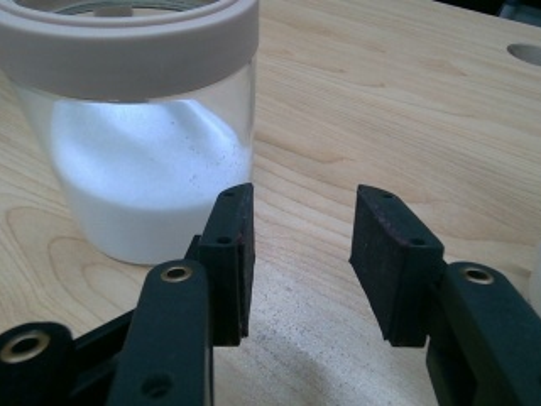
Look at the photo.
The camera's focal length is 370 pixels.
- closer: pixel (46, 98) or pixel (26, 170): pixel (46, 98)
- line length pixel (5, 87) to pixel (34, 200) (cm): 11.6
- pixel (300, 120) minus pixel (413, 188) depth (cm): 3.7
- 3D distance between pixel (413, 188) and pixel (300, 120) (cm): 8.0
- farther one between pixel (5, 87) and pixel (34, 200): pixel (5, 87)
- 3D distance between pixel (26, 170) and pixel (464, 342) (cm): 20.0
